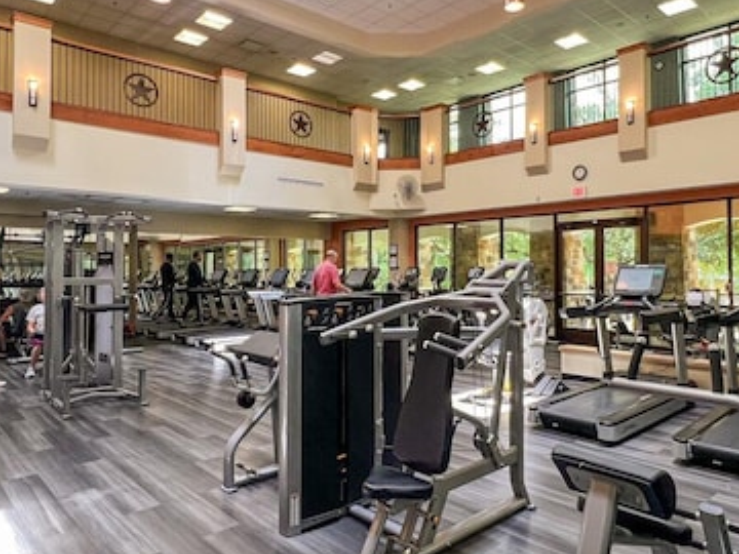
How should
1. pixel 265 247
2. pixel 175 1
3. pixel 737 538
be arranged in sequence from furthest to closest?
pixel 265 247
pixel 175 1
pixel 737 538

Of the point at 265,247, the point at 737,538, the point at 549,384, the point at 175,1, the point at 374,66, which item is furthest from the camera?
the point at 265,247

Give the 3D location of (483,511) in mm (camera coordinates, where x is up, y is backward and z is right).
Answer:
(-1376, -3517, 689)

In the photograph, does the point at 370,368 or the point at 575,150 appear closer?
the point at 370,368

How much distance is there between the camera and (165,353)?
394 inches

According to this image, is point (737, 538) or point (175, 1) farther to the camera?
point (175, 1)

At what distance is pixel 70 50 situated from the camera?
9.05 m

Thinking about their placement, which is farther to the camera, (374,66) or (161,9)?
(374,66)

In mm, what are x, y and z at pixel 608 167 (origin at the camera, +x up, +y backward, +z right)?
(1856, -9168, 4003)

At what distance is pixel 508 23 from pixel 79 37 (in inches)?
312

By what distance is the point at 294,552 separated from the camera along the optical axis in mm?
3226

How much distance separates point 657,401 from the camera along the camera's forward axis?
19.3 feet

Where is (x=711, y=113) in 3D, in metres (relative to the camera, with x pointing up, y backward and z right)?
(2.41, -7.91, 5.03)

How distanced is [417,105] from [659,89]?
19.8ft

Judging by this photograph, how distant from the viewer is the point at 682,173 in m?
8.26

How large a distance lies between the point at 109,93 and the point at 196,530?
27.5 ft

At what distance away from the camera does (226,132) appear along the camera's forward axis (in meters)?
10.0

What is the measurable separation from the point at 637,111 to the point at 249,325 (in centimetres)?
885

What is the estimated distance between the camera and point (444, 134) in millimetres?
11991

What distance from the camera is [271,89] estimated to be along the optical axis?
40.2ft

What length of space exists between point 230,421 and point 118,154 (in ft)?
17.2

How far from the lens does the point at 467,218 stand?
12.0m

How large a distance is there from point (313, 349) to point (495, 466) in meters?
1.25
